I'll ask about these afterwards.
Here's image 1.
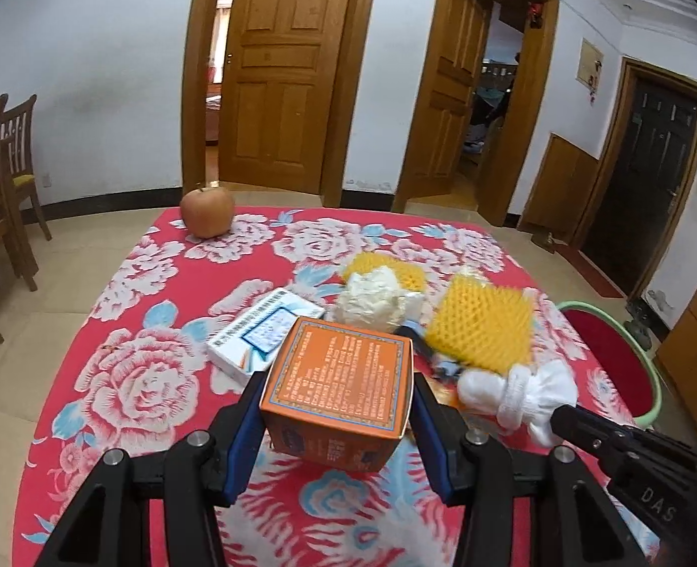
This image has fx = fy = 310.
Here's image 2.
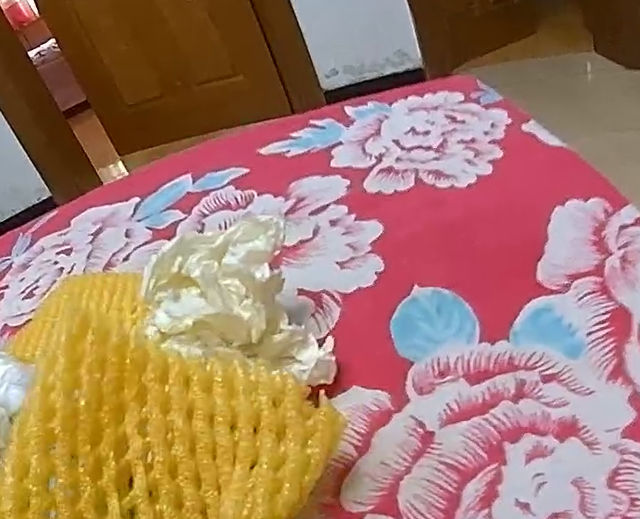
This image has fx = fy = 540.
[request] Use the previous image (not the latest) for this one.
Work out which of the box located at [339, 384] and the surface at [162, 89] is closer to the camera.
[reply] The box located at [339, 384].
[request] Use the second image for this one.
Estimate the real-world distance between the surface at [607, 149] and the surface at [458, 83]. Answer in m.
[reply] 1.21 metres.
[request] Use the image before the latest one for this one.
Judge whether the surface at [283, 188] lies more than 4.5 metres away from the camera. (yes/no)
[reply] No.
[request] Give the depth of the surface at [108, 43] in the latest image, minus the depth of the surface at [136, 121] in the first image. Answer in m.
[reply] 0.59 metres.
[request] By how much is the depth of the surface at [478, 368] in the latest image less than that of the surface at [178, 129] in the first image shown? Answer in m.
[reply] 1.21 metres.
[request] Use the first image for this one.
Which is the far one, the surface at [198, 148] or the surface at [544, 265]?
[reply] The surface at [544, 265].
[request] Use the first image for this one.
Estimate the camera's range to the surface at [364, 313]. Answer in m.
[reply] 0.20 metres.
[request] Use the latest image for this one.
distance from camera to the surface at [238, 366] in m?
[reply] 0.13 metres.
